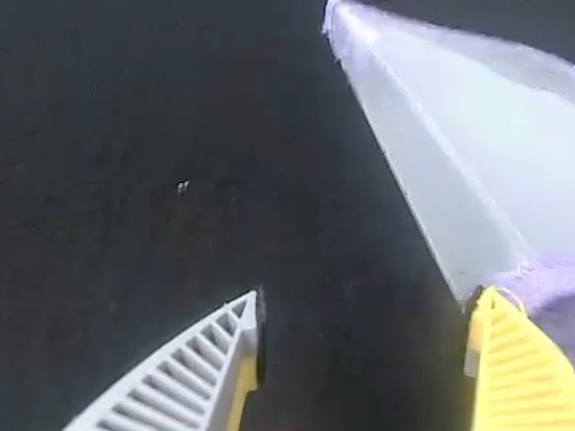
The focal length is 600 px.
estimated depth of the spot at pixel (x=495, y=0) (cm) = 36.5
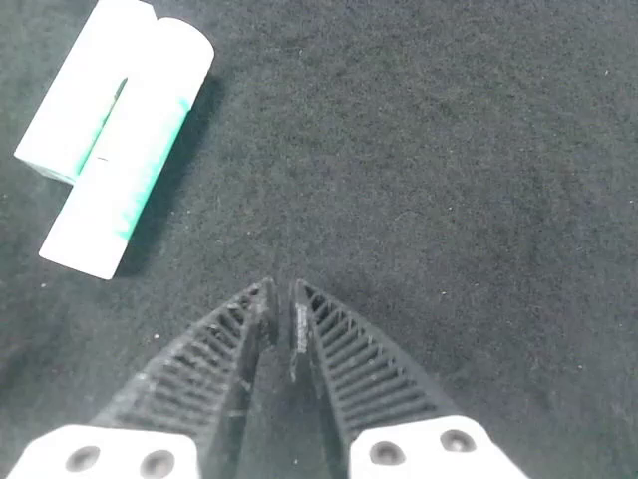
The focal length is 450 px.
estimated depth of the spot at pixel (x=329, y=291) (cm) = 15.3
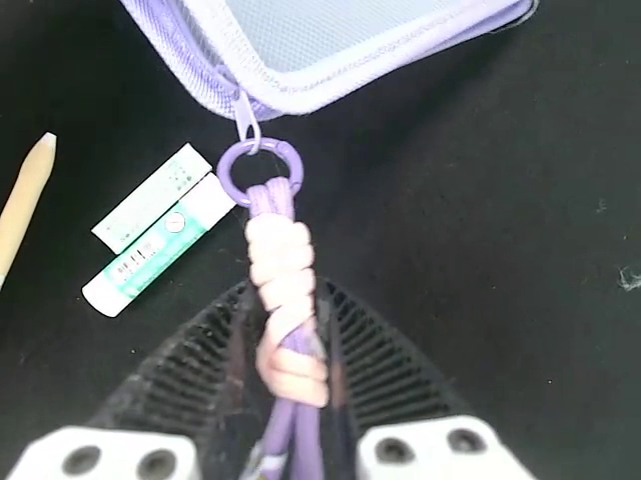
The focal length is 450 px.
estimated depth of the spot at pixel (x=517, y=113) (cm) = 27.0
